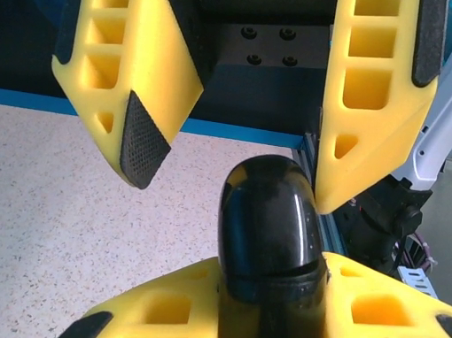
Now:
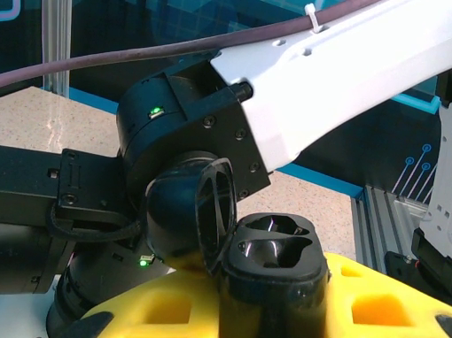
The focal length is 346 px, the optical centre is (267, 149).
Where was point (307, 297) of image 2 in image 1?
on the gripper
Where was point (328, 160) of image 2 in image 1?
[264, 115]
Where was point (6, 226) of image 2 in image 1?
out of view
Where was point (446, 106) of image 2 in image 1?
moved
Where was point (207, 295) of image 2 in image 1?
on the gripper
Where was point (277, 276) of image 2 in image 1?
on the gripper
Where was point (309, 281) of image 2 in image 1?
on the gripper
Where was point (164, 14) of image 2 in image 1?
out of view
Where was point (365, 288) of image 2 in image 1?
on the gripper
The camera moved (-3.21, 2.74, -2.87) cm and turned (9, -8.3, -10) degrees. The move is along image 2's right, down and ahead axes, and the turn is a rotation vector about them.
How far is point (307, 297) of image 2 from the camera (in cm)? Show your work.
In image 1: it moves with the camera, so can't triangulate
Depth ≈ 5.8 cm
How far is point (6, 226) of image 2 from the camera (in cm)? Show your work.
In image 1: out of view, so can't triangulate
Depth ≈ 15.5 cm
